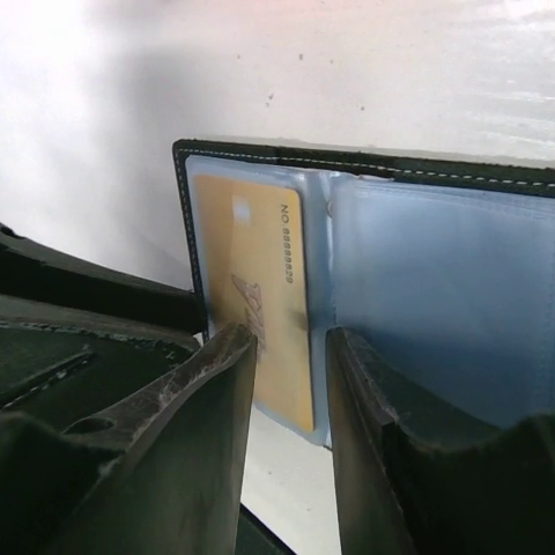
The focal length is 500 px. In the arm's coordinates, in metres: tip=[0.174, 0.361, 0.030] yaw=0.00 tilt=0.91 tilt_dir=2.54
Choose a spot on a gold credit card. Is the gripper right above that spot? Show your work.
Gold credit card: at (251, 236)
Spot straight below the gripper: (314, 324)
Offset right in the picture ≈ -0.028 m
Offset up in the picture ≈ 0.022 m
Picture right, in the arm's axes = (cos(yaw), sin(yaw)) = (cos(0.00), sin(0.00)) = (1.000, 0.000)
Picture up, in the arm's axes = (-sin(yaw), cos(yaw)) = (0.000, 1.000)
Move = offset right × picture right + offset up × picture up = -0.028 × (1.000, 0.000) + 0.022 × (0.000, 1.000) = (-0.028, 0.022) m
New position = tip + move = (0.174, 0.361) + (-0.028, 0.022) = (0.146, 0.383) m
Length of the move = √((-0.028)² + 0.022²) = 0.036 m
Lined up (within 0.02 m)? 0.036 ≥ 0.02, so no
